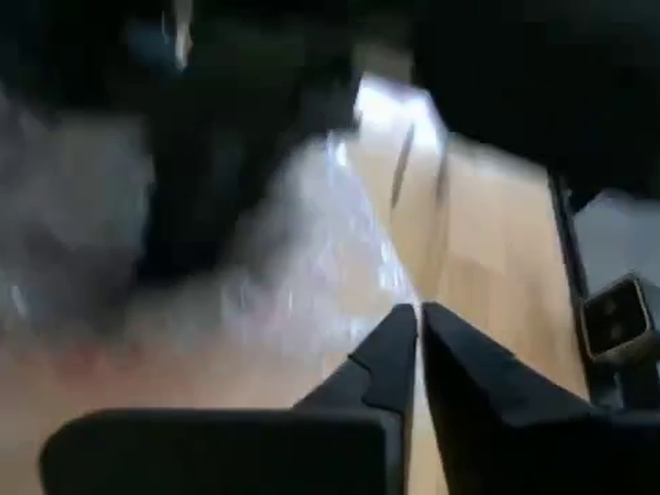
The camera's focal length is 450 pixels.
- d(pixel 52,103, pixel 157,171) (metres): 0.03
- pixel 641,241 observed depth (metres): 1.91
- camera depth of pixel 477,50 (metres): 0.06
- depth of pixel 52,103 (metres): 0.10
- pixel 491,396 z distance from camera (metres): 0.06
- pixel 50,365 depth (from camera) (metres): 0.19
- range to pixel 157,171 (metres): 0.11
